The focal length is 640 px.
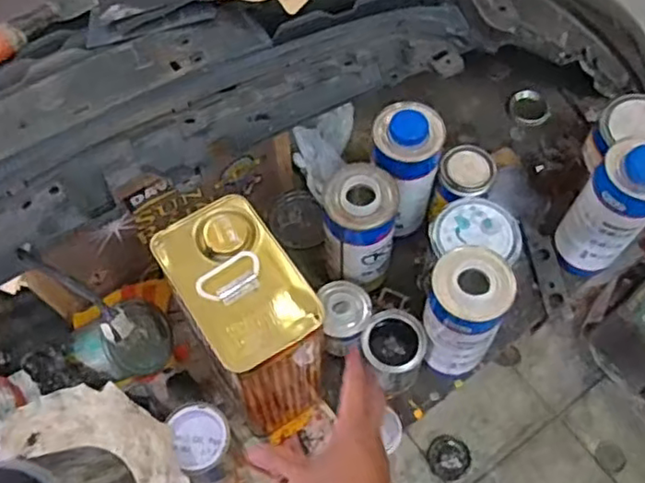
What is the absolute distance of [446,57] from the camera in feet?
2.556

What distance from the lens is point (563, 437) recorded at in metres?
1.470

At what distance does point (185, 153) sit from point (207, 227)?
9.7cm

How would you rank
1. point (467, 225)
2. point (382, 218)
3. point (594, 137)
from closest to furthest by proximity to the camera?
point (382, 218)
point (467, 225)
point (594, 137)

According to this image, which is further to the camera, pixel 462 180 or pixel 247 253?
pixel 462 180

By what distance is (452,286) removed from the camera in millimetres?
642

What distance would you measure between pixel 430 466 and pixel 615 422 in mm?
461

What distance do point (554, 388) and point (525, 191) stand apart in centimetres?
77.6

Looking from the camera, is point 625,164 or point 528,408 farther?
point 528,408

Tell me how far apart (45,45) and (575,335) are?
4.444 ft

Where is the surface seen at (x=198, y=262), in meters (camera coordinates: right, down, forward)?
(-0.119, 0.020, 0.615)

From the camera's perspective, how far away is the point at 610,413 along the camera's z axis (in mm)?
1521

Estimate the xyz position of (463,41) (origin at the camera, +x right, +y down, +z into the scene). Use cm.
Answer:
(17.6, -24.9, 79.7)

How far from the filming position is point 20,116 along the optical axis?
63.9 cm

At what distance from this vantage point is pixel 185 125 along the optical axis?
25.88 inches

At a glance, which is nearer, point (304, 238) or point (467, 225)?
point (467, 225)

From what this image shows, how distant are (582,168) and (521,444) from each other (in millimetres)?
821

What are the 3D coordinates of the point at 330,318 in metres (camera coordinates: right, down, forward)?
(0.009, 0.093, 0.769)

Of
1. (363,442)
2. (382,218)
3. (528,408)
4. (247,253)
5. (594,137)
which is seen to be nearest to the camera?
(363,442)

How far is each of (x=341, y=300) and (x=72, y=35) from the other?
43.3 cm

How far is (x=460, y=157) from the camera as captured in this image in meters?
0.785

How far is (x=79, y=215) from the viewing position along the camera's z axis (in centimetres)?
65.7

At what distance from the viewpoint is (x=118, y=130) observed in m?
0.649
